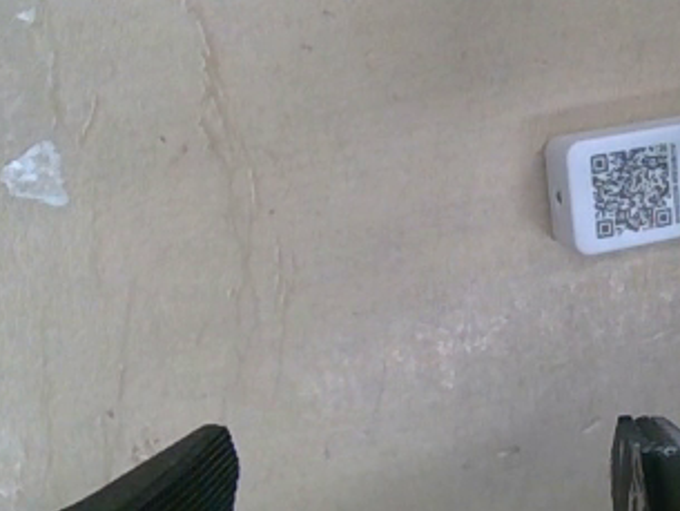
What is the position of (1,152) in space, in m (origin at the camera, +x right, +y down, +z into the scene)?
(-0.088, -0.027, 0.270)

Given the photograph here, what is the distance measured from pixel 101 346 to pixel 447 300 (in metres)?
0.10

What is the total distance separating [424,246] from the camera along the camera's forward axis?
0.29 metres

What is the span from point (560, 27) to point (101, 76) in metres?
0.13

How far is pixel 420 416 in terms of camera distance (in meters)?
0.30

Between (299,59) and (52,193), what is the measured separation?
7.7 cm

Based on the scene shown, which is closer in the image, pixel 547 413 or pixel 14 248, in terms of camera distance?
pixel 14 248

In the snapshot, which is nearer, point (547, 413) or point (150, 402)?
point (150, 402)

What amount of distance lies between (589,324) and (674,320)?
31 millimetres

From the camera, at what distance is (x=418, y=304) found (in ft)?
0.97

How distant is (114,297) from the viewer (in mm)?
282

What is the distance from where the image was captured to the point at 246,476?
29.8 cm

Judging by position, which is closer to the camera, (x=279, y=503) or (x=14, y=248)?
(x=14, y=248)

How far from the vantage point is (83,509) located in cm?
10.5

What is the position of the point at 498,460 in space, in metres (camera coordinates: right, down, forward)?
(0.053, 0.068, 0.312)

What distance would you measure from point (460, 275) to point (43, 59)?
0.13 m

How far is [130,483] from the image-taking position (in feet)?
0.38

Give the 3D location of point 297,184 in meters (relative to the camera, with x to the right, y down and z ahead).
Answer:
(-0.011, -0.021, 0.284)

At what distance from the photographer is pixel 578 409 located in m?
0.31

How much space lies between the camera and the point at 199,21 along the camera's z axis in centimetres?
27.1

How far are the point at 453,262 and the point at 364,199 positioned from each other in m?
0.03
